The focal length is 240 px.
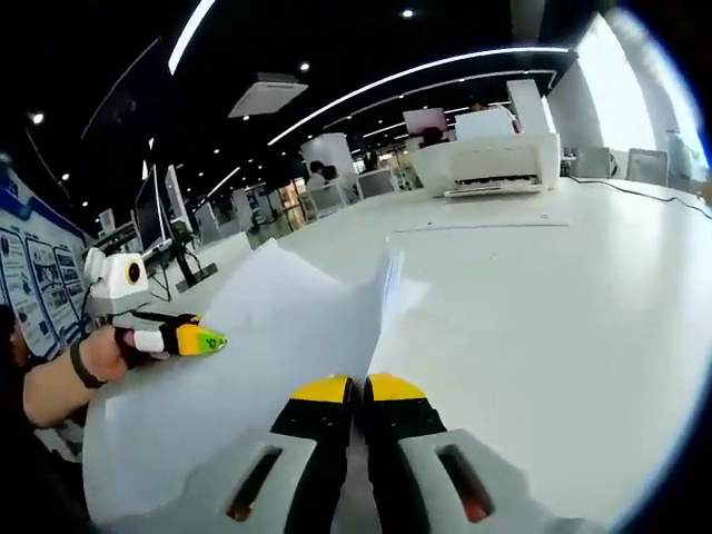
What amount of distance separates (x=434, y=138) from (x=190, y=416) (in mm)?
2845

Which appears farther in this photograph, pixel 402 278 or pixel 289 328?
pixel 402 278

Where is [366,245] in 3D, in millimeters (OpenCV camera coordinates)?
(16, -40, 376)

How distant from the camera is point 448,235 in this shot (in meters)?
0.311

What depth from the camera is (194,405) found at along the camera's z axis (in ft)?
0.401

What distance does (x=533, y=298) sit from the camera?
5.33 inches

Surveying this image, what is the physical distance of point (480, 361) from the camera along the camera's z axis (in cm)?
11.0

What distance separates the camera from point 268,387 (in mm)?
133

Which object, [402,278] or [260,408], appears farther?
[402,278]

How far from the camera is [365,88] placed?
3339 millimetres

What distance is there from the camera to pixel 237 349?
7.25 inches

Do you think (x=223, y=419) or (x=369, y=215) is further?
(x=369, y=215)

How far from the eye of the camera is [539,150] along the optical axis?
0.377 metres

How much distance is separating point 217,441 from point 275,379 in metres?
0.061

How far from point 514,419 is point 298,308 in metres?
0.199

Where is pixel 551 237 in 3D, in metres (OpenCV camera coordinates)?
(0.233, -0.039, 0.207)

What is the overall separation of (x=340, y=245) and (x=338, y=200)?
2.529 m

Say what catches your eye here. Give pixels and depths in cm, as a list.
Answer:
- white table (534, 300): 13.3 cm
- white printer (495, 165): 49.3 cm
